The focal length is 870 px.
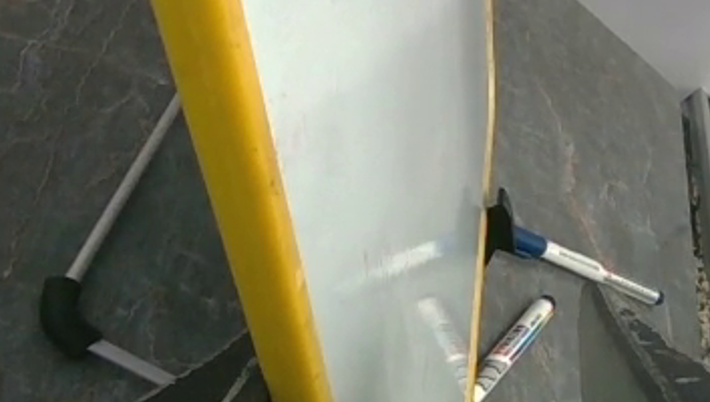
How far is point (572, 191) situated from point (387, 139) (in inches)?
15.60

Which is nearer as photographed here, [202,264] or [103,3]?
[202,264]

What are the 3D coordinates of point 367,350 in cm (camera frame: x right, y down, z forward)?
(0.2, 2.2, 12.8)

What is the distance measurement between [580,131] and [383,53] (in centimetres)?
46.3

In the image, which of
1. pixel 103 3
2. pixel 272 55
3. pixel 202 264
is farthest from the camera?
pixel 103 3

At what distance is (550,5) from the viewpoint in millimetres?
697

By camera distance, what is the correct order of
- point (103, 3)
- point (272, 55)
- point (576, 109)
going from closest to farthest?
1. point (272, 55)
2. point (103, 3)
3. point (576, 109)

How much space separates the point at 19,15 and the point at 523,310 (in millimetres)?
253

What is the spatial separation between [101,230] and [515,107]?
0.319 meters

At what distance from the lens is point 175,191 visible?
335mm

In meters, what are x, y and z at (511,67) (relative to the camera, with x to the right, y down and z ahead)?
(0.107, -0.091, 0.583)

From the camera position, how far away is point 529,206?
483 mm

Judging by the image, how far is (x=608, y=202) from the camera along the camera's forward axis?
0.547 meters

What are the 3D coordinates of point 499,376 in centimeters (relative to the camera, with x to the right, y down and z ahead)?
(6.2, 7.5, 36.7)

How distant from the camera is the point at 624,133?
0.632m

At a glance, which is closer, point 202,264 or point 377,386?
point 377,386

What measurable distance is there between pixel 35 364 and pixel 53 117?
9.8cm

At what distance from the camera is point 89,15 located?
0.366 m

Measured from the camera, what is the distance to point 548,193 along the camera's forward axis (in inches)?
19.78

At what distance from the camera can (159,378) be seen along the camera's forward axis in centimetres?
27.8

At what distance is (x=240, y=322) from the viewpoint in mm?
316

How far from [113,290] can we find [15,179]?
1.90 inches

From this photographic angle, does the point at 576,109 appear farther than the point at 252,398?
Yes
